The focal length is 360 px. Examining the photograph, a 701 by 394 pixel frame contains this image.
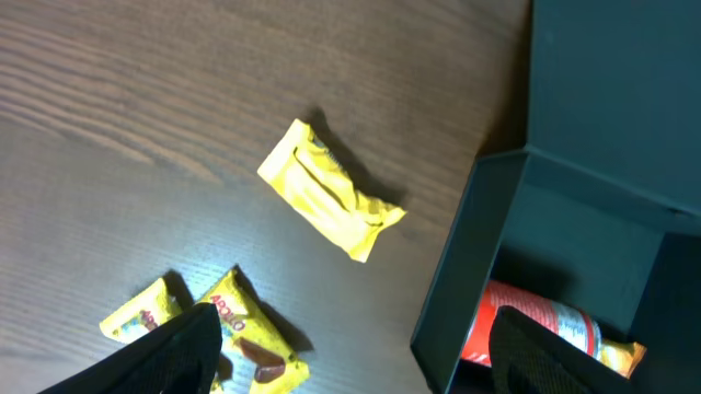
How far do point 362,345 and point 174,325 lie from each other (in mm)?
266

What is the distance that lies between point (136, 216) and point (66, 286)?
0.084 m

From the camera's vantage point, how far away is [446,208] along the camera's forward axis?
1.046 feet

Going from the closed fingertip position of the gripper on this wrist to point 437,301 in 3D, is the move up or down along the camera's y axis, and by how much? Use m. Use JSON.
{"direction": "down", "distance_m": 0.054}

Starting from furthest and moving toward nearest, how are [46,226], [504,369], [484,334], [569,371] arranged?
[46,226]
[484,334]
[504,369]
[569,371]

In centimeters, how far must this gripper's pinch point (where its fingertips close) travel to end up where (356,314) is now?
23.2

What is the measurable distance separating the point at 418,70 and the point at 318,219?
158 millimetres

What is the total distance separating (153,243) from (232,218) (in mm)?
70

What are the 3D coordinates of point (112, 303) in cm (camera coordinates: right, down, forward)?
(-20.6, 9.1, 30.1)

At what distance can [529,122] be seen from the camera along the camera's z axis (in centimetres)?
24.5

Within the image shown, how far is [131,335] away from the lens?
0.273 m

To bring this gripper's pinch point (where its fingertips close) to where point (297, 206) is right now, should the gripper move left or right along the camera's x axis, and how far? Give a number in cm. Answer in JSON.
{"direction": "left", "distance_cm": 4.3}

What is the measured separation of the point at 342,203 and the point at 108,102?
0.704 ft

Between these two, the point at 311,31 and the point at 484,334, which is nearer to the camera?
the point at 484,334

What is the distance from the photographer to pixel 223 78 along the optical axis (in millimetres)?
301

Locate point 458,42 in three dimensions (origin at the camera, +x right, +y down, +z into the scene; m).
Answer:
(0.093, -0.138, 0.314)

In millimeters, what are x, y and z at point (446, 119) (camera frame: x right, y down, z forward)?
(83, -69, 316)

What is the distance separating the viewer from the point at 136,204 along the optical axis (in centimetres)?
30.0

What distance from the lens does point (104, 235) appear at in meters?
0.299

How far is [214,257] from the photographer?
30.6 centimetres

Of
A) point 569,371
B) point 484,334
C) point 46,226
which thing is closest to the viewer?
point 569,371

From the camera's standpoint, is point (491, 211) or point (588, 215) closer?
point (491, 211)

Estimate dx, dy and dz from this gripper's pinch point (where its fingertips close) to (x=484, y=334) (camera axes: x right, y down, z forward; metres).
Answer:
(0.094, 0.063, 0.156)

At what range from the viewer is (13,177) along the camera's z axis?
292 mm

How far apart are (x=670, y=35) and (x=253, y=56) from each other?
379 mm

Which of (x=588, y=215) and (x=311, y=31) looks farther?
(x=588, y=215)

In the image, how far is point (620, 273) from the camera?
32.9 centimetres
